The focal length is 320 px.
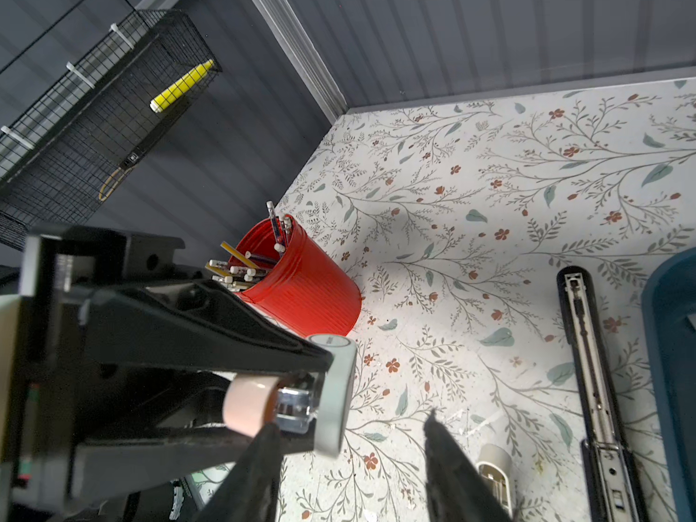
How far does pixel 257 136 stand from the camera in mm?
724

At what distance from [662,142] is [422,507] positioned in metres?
0.432

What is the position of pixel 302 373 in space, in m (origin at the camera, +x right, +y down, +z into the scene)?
(-0.017, 0.040, 0.119)

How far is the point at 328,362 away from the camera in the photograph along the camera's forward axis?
0.396ft

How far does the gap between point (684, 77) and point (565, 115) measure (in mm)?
118

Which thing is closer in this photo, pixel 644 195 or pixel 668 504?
pixel 668 504

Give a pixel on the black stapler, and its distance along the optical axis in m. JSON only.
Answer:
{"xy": [595, 399], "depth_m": 0.240}

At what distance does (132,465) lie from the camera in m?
0.105

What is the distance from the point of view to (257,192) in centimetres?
75.3

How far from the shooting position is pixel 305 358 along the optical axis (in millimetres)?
118

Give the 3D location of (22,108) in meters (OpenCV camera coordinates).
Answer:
(-0.474, -0.209, 0.466)

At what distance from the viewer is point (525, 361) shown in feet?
0.991

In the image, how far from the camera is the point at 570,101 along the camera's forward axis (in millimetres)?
428

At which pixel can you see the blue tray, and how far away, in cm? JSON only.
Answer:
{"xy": [680, 298], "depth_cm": 24.4}

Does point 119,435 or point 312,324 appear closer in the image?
point 119,435

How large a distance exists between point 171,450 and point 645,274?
0.380m

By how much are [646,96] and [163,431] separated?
1.816 ft

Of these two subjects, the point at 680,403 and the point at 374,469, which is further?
the point at 374,469

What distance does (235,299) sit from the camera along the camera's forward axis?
149mm
